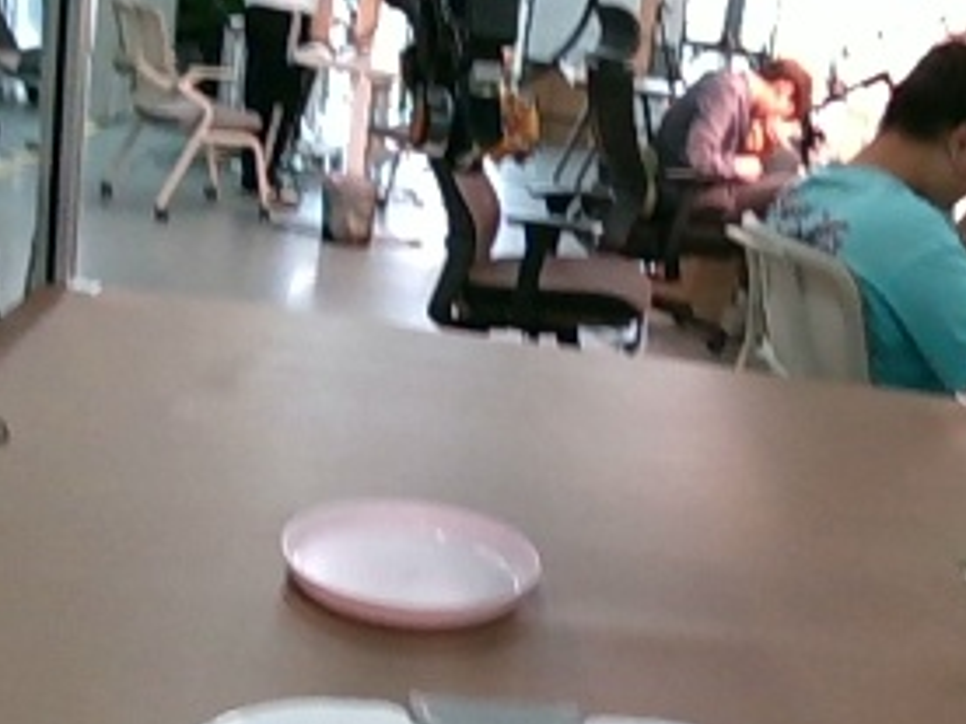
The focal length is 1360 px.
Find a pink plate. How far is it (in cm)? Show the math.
Pixel: (425, 564)
Opposite edges: (288, 564), (540, 564)
Apparent size = 540 - 288 = 252 px
True size ≈ 18.0 cm
Distance = focal length × true size / apparent size = 1360 × 18.0 / 252 = 97.1 cm
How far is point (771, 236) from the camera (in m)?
2.17
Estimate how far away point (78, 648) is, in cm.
81.2
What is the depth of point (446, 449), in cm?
126.9
